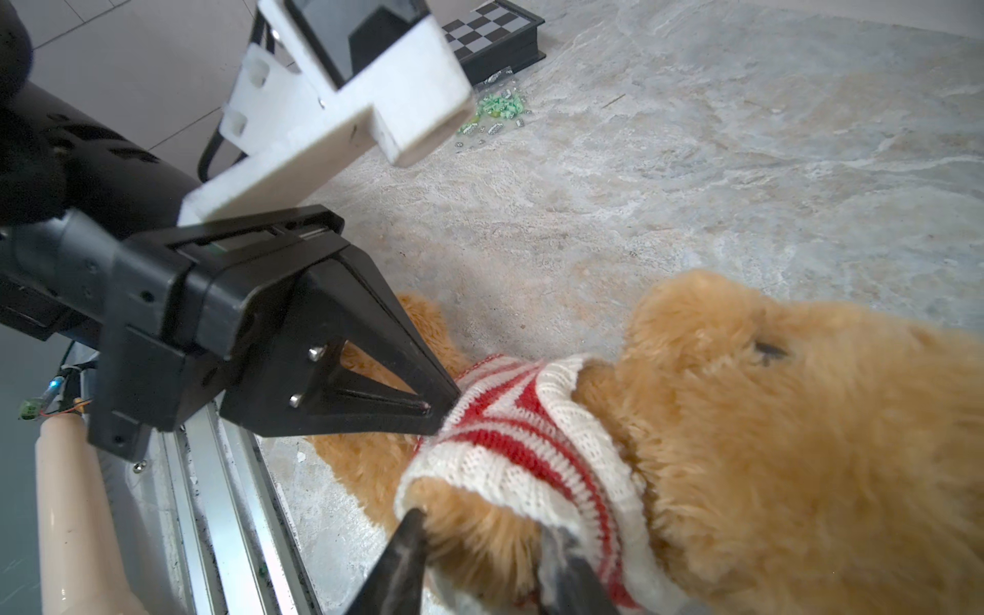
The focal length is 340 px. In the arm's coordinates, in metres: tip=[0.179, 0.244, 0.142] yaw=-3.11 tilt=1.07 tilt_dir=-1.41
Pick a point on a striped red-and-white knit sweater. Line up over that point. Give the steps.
Striped red-and-white knit sweater: at (520, 447)
Spot straight below the gripper: (469, 528)
Offset right in the image ≈ 0.016 m
Offset up in the image ≈ 0.017 m
Image right, in the arm's axes = (cos(yaw), sin(yaw)) = (cos(-3.11), sin(-3.11)) = (-1.000, -0.032)
Image up, in the arm's axes = (-sin(yaw), cos(yaw)) = (0.032, -1.000)
Move = offset right × image right + offset up × image up = 0.016 × (-1.000, -0.032) + 0.017 × (0.032, -1.000) = (-0.015, -0.018) m
Target = tip + move = (0.179, 0.244) + (-0.015, -0.018) = (0.164, 0.226) m
Length of the move = √((-0.015)² + (-0.018)²) = 0.023 m
Lined up before moving (within 0.02 m)? 0.023 ≥ 0.02, so no
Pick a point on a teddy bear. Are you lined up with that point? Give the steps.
Teddy bear: at (791, 421)
Spot straight below the gripper: (469, 528)
Offset right in the image ≈ 0.092 m
Offset up in the image ≈ 0.024 m
Image right, in the arm's axes = (cos(yaw), sin(yaw)) = (cos(-3.11), sin(-3.11)) = (-1.000, -0.032)
Image up, in the arm's axes = (-sin(yaw), cos(yaw)) = (0.032, -1.000)
Move = offset right × image right + offset up × image up = 0.092 × (-1.000, -0.032) + 0.024 × (0.032, -1.000) = (-0.091, -0.027) m
Target = tip + move = (0.179, 0.244) + (-0.091, -0.027) = (0.088, 0.217) m
Length of the move = √((-0.091)² + (-0.027)²) = 0.095 m
Lined up (within 0.02 m)? 0.095 ≥ 0.02, so no
